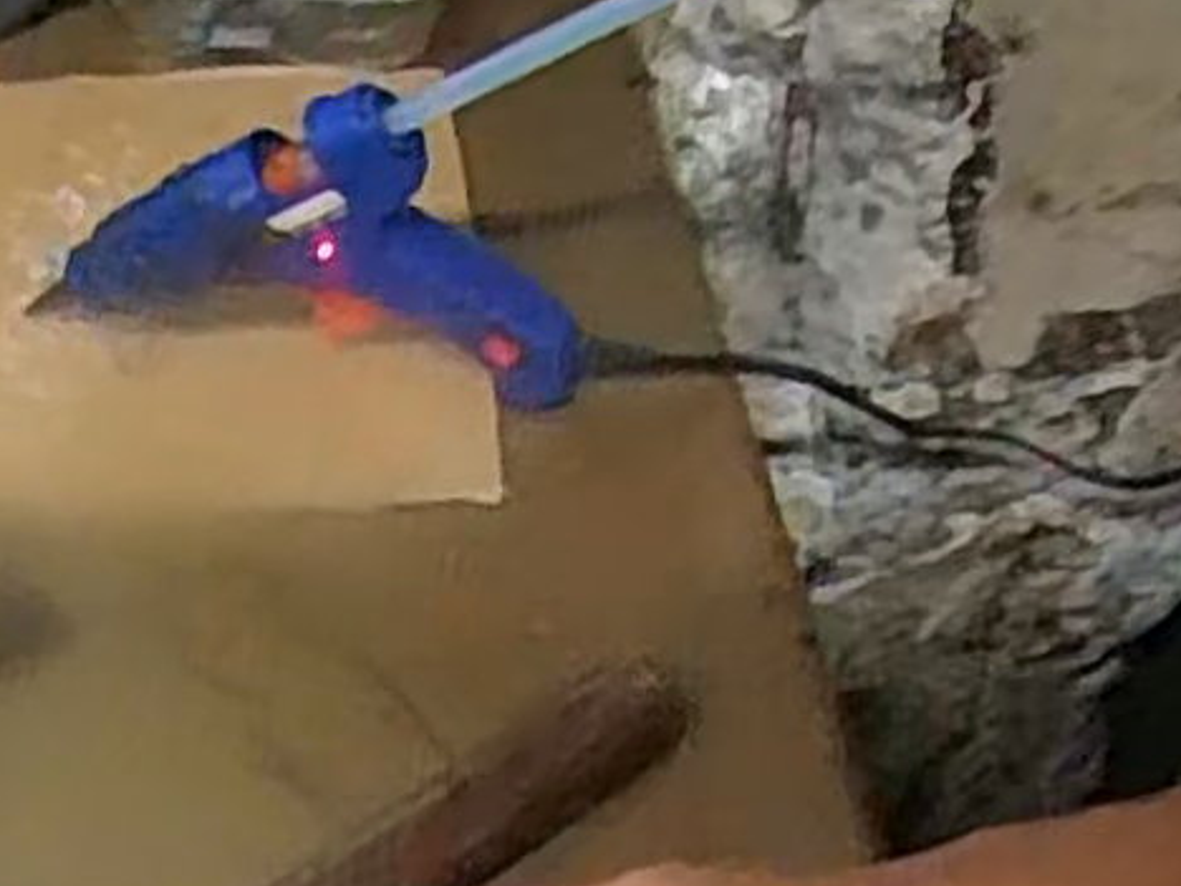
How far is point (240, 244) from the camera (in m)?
0.453
